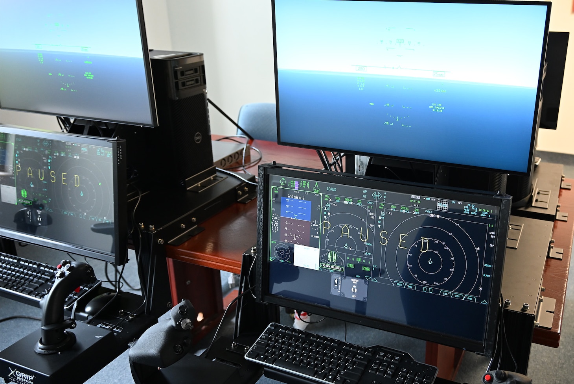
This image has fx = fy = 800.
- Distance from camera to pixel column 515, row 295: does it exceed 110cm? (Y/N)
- Y.
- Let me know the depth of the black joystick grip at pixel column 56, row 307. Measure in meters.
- Its depth is about 1.740m.
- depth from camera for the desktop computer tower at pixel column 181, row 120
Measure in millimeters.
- Around 2176mm.
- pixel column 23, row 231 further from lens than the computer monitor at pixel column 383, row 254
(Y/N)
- Y.
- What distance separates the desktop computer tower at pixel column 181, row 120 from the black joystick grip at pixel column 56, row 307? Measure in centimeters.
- Best guess: 65.9cm.
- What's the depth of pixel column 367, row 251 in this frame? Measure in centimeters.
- Looks like 166.0cm.
